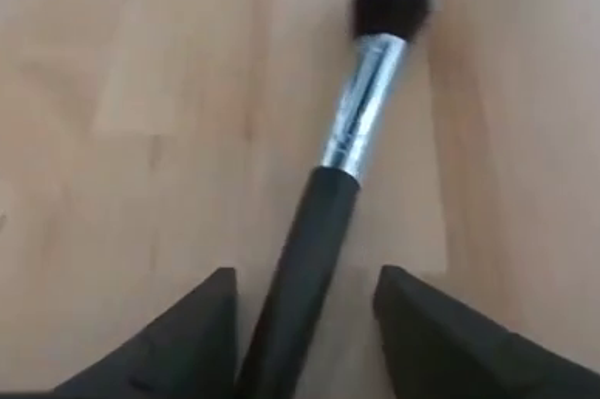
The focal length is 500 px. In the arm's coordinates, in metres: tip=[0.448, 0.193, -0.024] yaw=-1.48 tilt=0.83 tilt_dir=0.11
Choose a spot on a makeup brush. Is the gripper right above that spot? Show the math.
Makeup brush: at (320, 218)
Spot straight below the gripper: (315, 291)
Error right in the picture ≈ 0.000 m
Error up in the picture ≈ 0.006 m
Picture right, in the arm's axes = (cos(yaw), sin(yaw)) = (cos(-1.48), sin(-1.48)) = (0.091, -0.996)
Picture up, in the arm's axes = (-sin(yaw), cos(yaw)) = (0.996, 0.091)
Move = error right × picture right + error up × picture up = 0.000 × (0.091, -0.996) + 0.006 × (0.996, 0.091) = (0.006, 0.001) m
Target = tip + move = (0.448, 0.193) + (0.006, 0.001) = (0.454, 0.194) m
Distance to move = √(0.006² + 0.001²) = 0.006 m
Lined up (within 0.02 m)? 0.006 < 0.02, so yes
